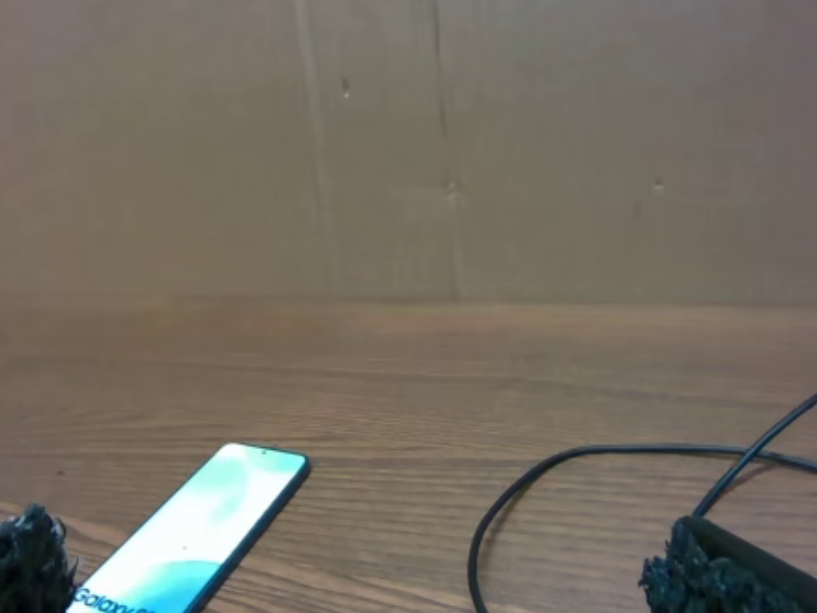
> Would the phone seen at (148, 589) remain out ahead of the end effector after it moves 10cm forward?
Yes.
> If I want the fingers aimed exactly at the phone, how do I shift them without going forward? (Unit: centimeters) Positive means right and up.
[-12.5, -20.0]
